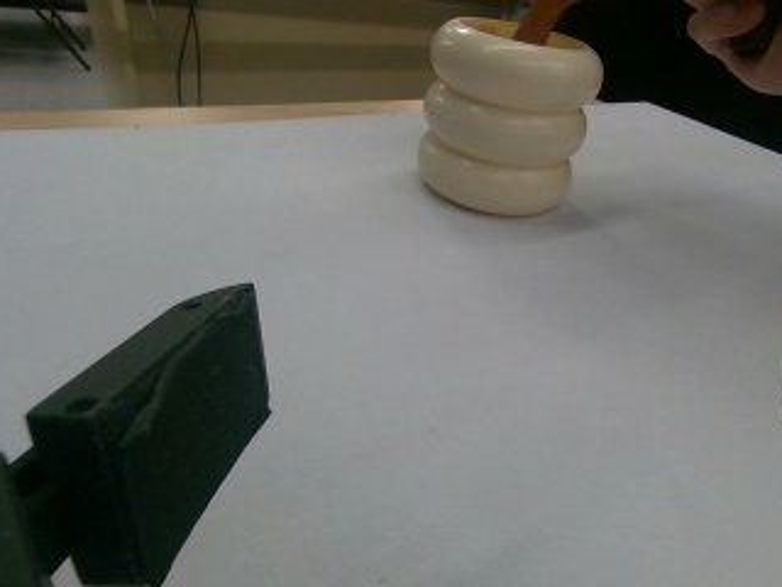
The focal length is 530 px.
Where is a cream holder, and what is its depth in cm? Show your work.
Position in the image: (509, 91)
Endpoints: (478, 208), (522, 42)
Span in the image = sqrt((522 - 478)**2 + (208 - 42)**2) = 172 px
Real span ~ 9.4 cm
Distance = focal length * real span / span in the image = 530 * 9.4 / 172 = 29.0 cm
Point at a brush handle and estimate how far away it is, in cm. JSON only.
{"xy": [751, 42], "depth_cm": 28.7}
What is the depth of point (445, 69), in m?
0.30
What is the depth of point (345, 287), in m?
0.24
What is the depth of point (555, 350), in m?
0.23
